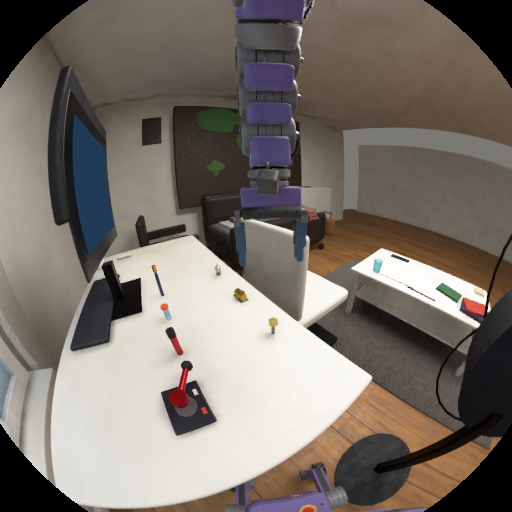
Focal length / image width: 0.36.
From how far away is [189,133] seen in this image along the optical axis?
216.9 cm

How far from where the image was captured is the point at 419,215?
434.3 cm

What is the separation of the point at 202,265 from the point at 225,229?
1.61 metres

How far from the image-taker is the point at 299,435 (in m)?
0.19

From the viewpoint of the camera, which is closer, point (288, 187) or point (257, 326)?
point (288, 187)

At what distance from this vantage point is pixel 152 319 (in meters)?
0.46

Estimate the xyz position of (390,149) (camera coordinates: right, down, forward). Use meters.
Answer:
(4.695, -3.718, 4.462)

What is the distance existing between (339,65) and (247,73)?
8.325ft

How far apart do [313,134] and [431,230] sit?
16.023 ft

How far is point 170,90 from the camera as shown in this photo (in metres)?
1.71

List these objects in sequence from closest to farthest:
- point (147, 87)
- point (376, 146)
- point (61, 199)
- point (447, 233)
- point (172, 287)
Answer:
point (61, 199) < point (172, 287) < point (147, 87) < point (447, 233) < point (376, 146)

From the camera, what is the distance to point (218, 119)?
7.486 ft

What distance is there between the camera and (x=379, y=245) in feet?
9.77

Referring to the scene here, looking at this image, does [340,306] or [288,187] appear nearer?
[288,187]

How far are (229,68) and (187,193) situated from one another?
1.90 meters

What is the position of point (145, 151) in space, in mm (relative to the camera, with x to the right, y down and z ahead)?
(-1613, -1525, 2051)

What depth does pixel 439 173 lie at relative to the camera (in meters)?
3.27

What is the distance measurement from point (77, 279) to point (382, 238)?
5074 millimetres

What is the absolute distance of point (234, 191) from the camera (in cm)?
274.2

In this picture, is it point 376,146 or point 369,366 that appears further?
point 376,146

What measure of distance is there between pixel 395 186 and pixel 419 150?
5.428ft

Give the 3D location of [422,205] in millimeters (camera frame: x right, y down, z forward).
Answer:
(5482, -1663, 4151)

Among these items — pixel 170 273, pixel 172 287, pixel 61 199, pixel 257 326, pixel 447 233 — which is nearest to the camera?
pixel 61 199
